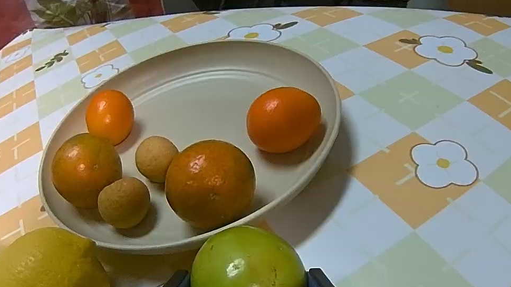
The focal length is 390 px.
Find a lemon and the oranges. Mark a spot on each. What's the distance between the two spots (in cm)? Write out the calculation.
Lemon: pixel (48, 274), depth ≈ 14.8 cm
Oranges: pixel (210, 182), depth ≈ 18.2 cm
Gap in the image plane ≈ 7.8 cm
Depth gap = 18.2 - 14.8 = 3.4 cm
Total distance = √(gap in the image plane² + depth gap²) = √(7.8² + 3.4²) = 8.5 cm
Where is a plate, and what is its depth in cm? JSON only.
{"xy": [214, 71], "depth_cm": 30.3}
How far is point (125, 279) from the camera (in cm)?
19.7
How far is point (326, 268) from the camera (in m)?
0.18
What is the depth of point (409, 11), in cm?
36.2
